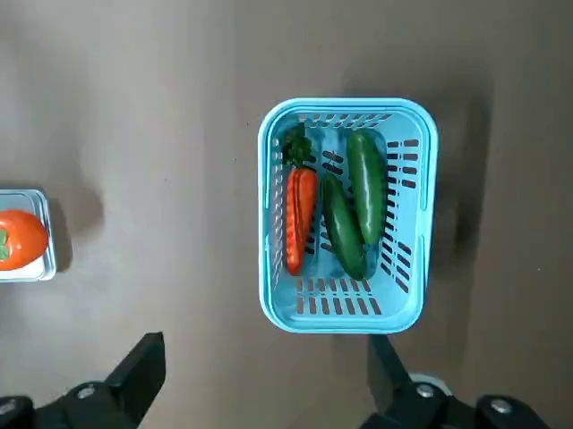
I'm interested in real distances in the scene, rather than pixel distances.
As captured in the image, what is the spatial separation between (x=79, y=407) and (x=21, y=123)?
596 mm

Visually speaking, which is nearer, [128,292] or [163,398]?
[128,292]

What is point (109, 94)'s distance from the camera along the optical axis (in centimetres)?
51.9

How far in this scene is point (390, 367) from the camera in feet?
0.36

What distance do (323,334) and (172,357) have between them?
26.6 centimetres

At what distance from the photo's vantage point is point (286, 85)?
1.678 feet

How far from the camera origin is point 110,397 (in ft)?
0.31

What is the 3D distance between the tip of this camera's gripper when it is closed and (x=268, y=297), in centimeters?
26.2

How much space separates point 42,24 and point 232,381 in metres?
0.64

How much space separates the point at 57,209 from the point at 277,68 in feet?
1.36

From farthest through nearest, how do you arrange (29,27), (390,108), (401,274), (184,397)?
(184,397), (29,27), (401,274), (390,108)

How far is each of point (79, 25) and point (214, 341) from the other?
53.4 centimetres

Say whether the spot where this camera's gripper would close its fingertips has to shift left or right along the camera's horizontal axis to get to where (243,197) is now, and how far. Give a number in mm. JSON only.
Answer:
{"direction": "left", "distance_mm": 61}

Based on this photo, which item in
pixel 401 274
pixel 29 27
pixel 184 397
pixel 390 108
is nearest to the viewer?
pixel 390 108

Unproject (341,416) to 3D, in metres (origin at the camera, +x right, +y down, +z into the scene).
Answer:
(0.096, 0.358, 0.615)

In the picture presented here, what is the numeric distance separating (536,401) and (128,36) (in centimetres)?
89.7

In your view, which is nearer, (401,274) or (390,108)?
(390,108)

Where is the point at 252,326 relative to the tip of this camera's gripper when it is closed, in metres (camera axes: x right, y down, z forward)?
(-0.052, 0.133, 0.431)

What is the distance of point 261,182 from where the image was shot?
1.273 feet

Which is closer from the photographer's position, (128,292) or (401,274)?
(401,274)

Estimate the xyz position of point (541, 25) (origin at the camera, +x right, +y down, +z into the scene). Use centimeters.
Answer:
(36.0, -27.1, 49.0)

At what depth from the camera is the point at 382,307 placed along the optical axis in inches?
18.01

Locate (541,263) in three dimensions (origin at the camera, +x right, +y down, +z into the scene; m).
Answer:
(0.411, 0.077, 0.557)

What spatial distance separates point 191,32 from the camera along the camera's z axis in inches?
19.69

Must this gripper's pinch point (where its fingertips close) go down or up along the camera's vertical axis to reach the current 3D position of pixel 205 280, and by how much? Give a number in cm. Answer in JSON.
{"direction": "down", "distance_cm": 5.2}

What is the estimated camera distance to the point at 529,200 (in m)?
0.54

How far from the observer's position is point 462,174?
53.2 cm
